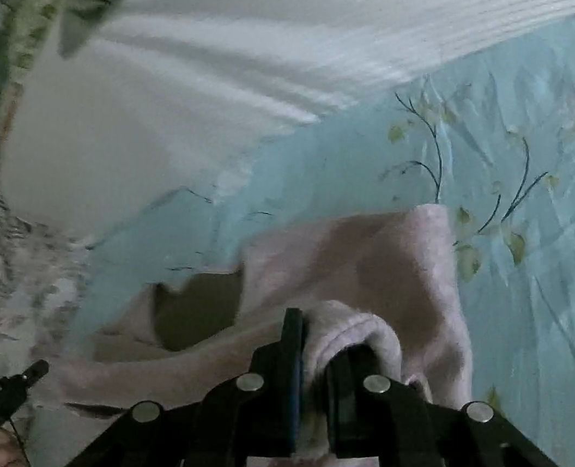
A string stretched from point (316, 29) to point (198, 229) would measure 11 inches.
Point (198, 229) sits 17 inches from the camera.
Point (447, 83) lies at roughly 11 inches from the camera.
The distance from the camera to point (59, 242) is 26 inches.
